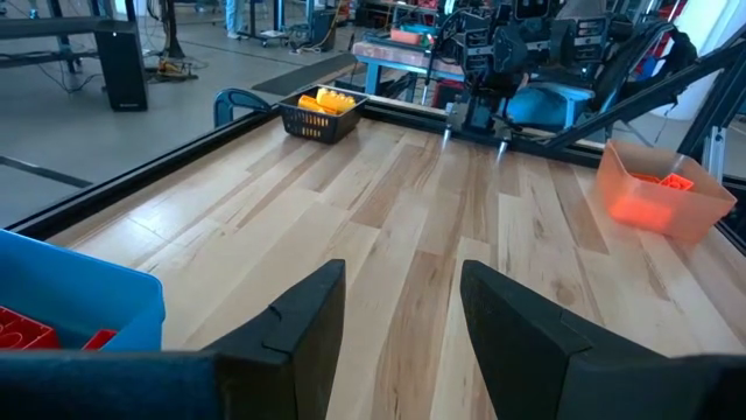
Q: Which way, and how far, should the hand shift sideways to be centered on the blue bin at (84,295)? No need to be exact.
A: left by 0.20 m
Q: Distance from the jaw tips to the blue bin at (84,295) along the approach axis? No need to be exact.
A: ~0.12 m
